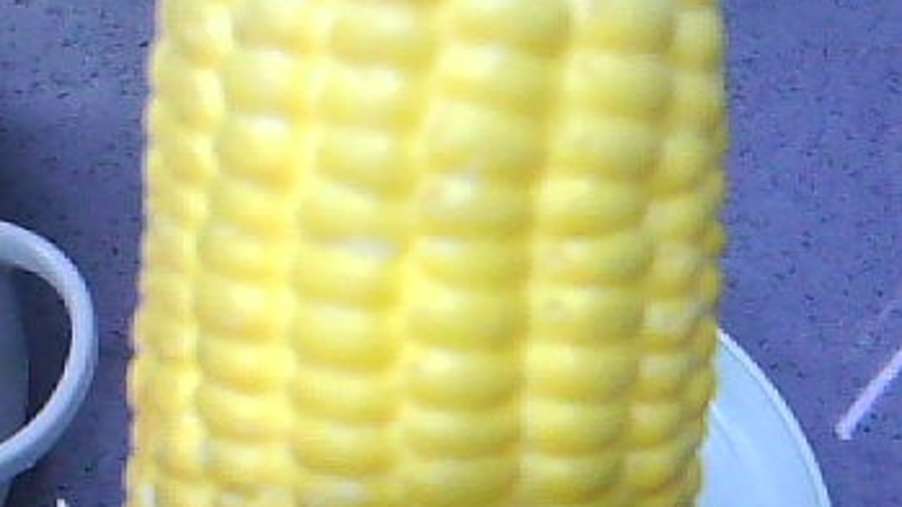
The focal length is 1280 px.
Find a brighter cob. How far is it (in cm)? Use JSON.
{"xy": [422, 332], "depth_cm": 8.3}
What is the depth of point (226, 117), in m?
0.086
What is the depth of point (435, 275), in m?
0.082
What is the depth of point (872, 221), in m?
0.507
